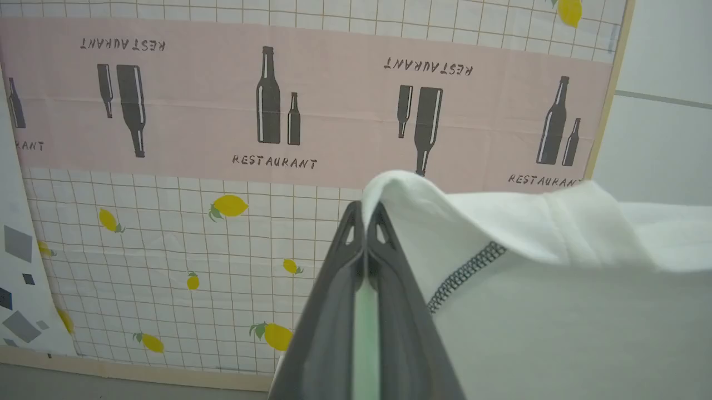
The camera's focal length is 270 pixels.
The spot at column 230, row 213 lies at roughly 23 inches from the camera.
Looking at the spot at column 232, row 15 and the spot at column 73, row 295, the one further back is the spot at column 73, row 295.
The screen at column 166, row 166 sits 22 inches from the camera.
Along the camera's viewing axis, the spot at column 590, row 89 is 21 inches out.
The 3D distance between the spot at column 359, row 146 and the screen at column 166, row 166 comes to 16 inches.
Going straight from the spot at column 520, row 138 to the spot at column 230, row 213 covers 25 inches.
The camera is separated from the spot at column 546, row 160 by 23 inches.
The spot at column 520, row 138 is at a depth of 22 inches.
